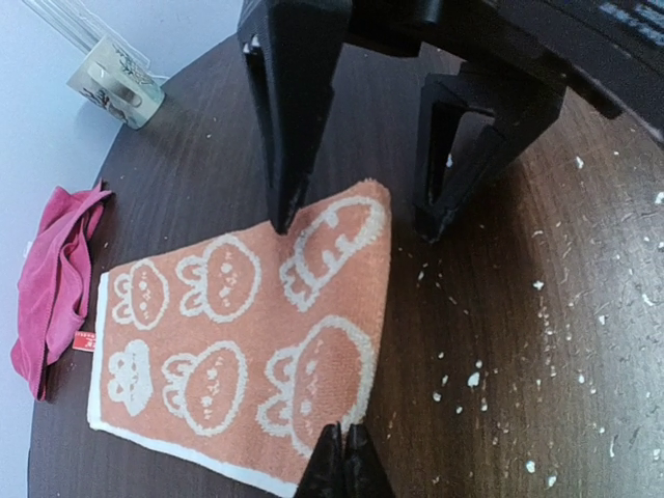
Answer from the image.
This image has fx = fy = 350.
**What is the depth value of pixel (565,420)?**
Approx. 9.7 centimetres

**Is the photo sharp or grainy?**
Somewhat grainy and soft

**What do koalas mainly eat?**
Eucalyptus leaves

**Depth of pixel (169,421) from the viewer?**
Approx. 17.2 centimetres

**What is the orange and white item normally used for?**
It is a small towel, normally used for drying or wiping.

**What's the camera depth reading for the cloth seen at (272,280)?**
Approx. 17.1 centimetres

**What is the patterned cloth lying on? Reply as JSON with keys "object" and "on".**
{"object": "patterned cloth", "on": "dark brown table"}

